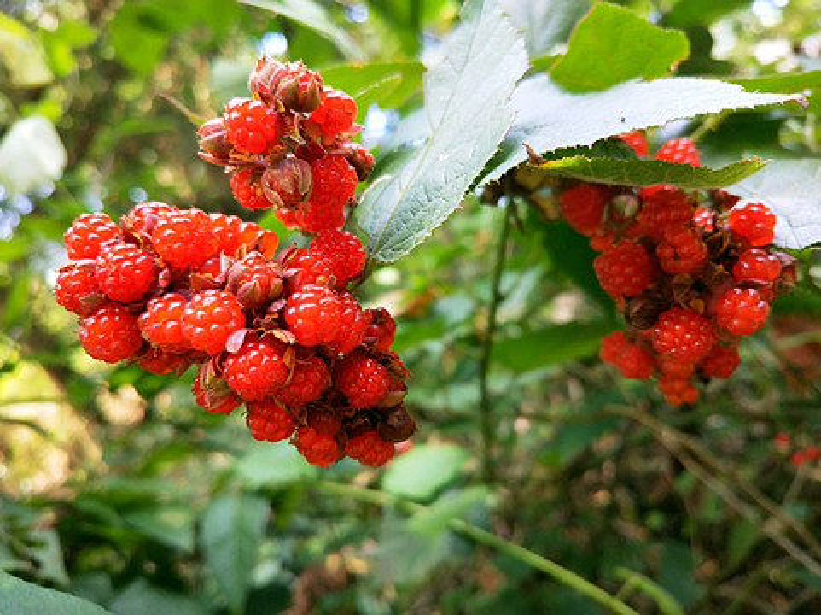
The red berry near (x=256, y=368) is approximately 1.2 cm in width.
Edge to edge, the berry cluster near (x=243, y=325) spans 4.1 cm.
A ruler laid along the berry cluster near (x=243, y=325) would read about 7.6 cm.
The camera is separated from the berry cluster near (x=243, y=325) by 16.8 cm.
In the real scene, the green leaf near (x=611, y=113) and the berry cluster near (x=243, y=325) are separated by 8.3 cm, point to point.
